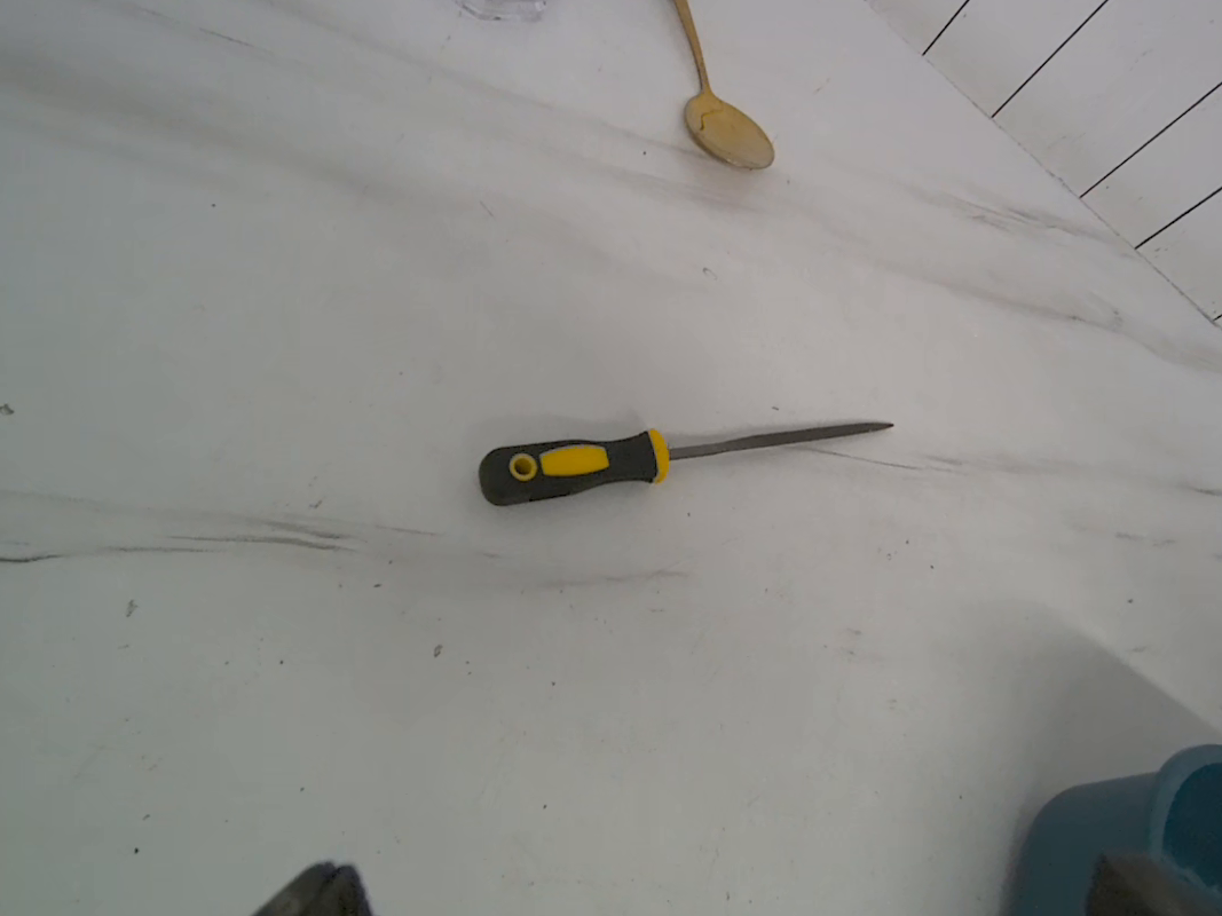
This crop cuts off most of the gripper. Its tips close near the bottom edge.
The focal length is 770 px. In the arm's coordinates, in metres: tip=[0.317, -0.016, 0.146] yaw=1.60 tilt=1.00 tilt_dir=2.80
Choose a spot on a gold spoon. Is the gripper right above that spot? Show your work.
Gold spoon: at (723, 128)
Where the gripper would land: (453, 861)
Error right in the picture ≈ 0.079 m
Error up in the picture ≈ 0.263 m
Picture right, in the arm's axes = (cos(yaw), sin(yaw)) = (cos(1.60), sin(1.60)) = (-0.029, 1.000)
Picture up, in the arm's axes = (-sin(yaw), cos(yaw)) = (-1.000, -0.029)
Move = error right · picture right + error up · picture up = 0.079 · (-0.029, 1.000) + 0.263 · (-1.000, -0.029) = (-0.265, 0.071) m
Target = tip + move = (0.317, -0.016) + (-0.265, 0.071) = (0.052, 0.055) m
Length of the move = √((-0.265)² + 0.071²) = 0.274 m
Lined up (within 0.02 m)? 0.274 ≥ 0.02, so no
